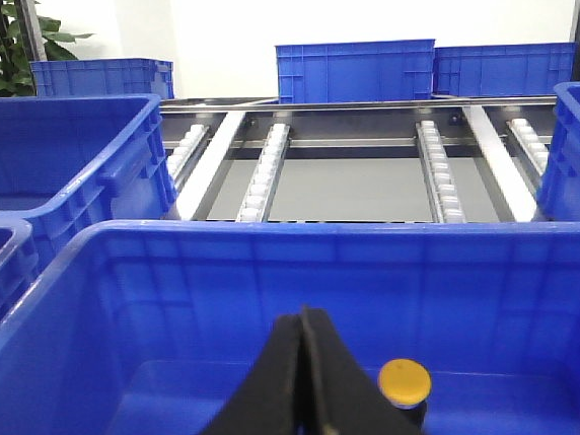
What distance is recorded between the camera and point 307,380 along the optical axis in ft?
0.30

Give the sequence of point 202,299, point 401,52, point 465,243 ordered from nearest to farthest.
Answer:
point 465,243
point 202,299
point 401,52

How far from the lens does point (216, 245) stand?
0.42m

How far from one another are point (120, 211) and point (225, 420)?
0.55m

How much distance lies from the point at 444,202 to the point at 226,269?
40.8cm

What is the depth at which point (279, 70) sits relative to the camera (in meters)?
1.43

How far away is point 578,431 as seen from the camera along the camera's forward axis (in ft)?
1.35

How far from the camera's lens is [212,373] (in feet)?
1.59

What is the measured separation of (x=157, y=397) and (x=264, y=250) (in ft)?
0.59

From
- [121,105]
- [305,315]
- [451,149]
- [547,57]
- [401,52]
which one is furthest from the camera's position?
[547,57]

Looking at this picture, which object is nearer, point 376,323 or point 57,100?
point 376,323

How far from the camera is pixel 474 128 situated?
928mm

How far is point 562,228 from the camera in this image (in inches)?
15.02

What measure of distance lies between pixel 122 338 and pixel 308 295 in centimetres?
17.9

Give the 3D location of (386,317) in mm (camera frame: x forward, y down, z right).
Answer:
(438, 88, 85)

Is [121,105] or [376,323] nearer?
[376,323]

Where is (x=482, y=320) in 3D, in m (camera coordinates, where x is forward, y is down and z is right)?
(0.429, 0.088, 0.164)

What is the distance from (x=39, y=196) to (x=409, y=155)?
711mm

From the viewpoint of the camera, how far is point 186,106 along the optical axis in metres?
1.12

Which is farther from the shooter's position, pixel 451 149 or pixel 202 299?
pixel 451 149

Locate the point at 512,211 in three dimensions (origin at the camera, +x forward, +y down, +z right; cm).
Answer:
(65.4, -0.8, 29.0)

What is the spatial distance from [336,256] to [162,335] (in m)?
0.19

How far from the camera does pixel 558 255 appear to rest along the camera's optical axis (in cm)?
38.7
